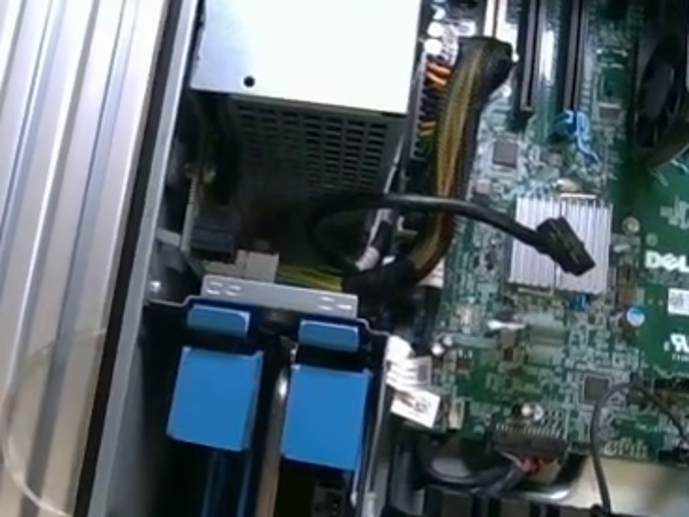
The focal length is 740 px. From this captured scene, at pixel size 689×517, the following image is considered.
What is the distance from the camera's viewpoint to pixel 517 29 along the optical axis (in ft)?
1.261

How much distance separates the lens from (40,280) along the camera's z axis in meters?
0.371

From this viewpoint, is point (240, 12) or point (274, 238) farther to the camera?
point (274, 238)

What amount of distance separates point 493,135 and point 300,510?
23.0cm

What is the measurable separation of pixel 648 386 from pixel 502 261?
0.286 feet

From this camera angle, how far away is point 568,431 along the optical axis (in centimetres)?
34.2

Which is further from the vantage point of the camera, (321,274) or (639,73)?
(639,73)

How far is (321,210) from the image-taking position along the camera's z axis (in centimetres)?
29.0

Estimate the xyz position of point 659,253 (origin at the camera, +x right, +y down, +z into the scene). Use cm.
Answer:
(14.8, -0.2, 36.2)

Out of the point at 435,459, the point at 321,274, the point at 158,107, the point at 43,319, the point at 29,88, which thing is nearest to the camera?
the point at 158,107

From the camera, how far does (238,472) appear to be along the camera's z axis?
21.4 cm

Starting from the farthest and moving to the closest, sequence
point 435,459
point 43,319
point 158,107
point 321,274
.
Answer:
point 43,319, point 435,459, point 321,274, point 158,107

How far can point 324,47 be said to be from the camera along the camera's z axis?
21.7 cm

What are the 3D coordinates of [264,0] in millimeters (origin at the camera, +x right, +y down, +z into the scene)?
(-24, -76, 220)

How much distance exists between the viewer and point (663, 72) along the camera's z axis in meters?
0.330

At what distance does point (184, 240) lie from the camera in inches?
8.87

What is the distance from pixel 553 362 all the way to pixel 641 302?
0.051m

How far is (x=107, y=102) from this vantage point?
39.4 cm

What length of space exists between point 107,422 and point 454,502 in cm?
13.2

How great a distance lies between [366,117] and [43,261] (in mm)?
231

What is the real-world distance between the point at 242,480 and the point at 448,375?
15.4cm

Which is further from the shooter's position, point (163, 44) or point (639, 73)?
point (639, 73)

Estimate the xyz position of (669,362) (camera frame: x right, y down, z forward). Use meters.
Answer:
(0.149, 0.049, 0.351)
